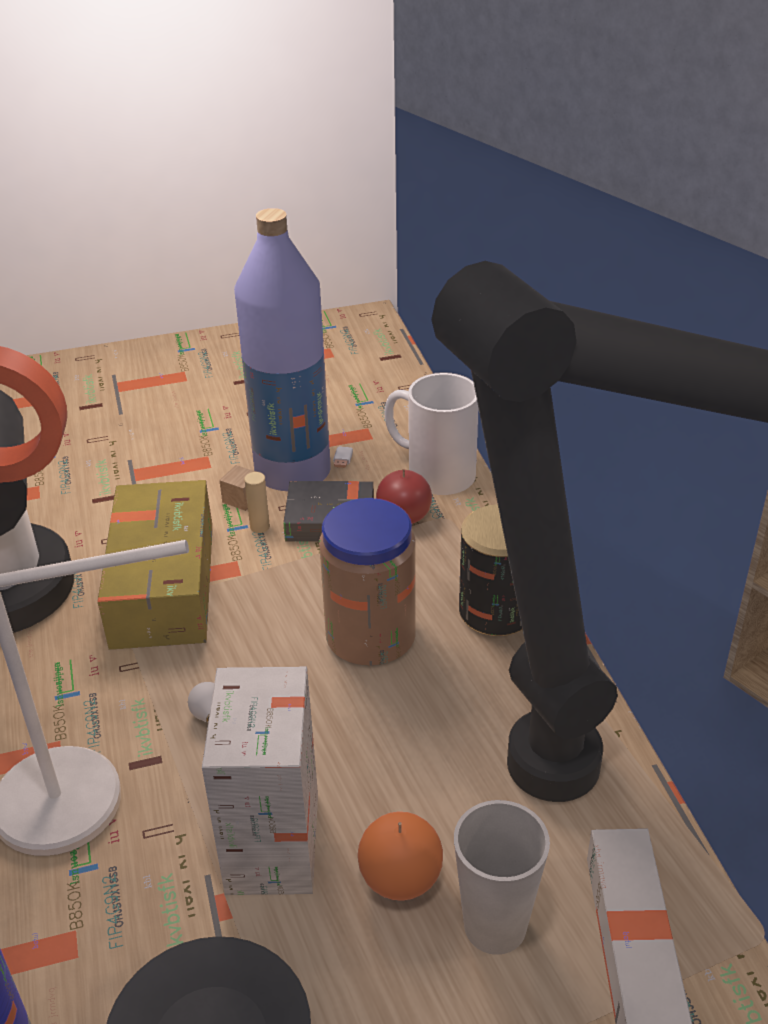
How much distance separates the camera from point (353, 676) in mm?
1094

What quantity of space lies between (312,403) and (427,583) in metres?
0.233

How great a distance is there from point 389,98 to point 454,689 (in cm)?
79.4

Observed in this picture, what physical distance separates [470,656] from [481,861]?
0.265 m

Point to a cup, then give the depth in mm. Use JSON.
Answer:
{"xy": [499, 853], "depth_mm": 876}

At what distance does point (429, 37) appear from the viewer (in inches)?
177.96

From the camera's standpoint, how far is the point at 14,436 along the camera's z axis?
1084 millimetres

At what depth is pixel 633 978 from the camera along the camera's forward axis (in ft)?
2.670

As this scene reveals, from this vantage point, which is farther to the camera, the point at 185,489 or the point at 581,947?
the point at 185,489

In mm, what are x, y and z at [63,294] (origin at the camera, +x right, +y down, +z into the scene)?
(-415, -281, 1518)

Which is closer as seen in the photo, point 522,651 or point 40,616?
point 522,651

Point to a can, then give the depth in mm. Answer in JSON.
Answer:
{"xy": [486, 576], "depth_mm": 1082}

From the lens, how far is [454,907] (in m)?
0.904

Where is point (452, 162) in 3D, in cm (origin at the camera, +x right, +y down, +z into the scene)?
(25.6, -130.8, 438.8)

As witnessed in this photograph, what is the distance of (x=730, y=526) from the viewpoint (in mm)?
2713

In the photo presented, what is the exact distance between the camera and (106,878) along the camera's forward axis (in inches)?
36.65

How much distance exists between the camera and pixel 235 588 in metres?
1.192

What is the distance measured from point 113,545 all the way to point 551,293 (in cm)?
265.8

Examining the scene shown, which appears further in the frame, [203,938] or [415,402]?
[415,402]
